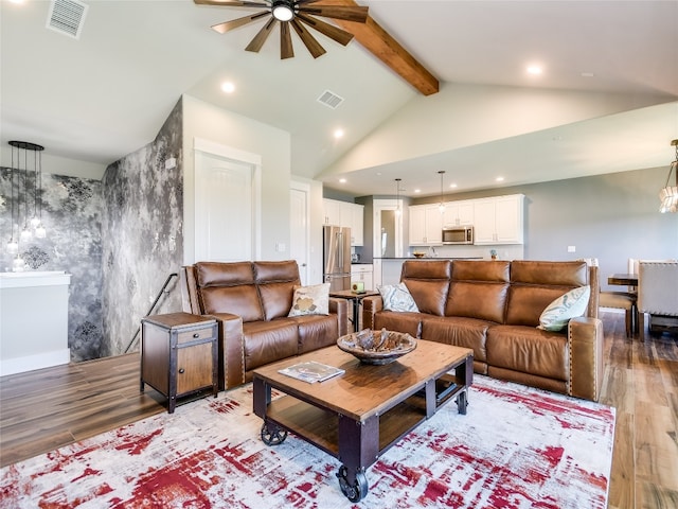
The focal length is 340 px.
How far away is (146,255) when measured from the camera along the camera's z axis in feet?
14.7

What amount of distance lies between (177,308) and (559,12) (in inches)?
176

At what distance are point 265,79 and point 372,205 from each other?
4603 millimetres

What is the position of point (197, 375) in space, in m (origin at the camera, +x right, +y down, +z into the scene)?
(-1.05, 0.90, 2.53)

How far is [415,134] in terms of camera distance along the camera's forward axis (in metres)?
5.11

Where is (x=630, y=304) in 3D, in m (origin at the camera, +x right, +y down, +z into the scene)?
(3.62, 0.62, 4.24)

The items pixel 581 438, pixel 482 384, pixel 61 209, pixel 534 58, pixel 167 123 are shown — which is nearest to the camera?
pixel 581 438

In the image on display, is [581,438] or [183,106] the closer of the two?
[581,438]

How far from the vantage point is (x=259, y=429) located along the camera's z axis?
83.1 inches

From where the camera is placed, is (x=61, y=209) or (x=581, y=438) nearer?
(x=581, y=438)

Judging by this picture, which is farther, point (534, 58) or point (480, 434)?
point (534, 58)

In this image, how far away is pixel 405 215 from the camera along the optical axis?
27.1 ft

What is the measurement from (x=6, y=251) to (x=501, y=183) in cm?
840

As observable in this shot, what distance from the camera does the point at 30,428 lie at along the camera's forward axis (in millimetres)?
2172

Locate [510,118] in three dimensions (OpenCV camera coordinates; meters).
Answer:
(2.10, -1.67, 4.20)

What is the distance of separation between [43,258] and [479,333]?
614 centimetres

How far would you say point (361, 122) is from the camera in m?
5.31

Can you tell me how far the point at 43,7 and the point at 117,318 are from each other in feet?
13.3

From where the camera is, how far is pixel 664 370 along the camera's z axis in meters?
3.12

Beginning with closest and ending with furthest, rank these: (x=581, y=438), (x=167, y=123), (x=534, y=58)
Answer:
(x=581, y=438)
(x=534, y=58)
(x=167, y=123)

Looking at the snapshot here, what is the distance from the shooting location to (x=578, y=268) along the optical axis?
10.1 feet

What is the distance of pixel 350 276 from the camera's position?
7395mm

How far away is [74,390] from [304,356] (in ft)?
6.71
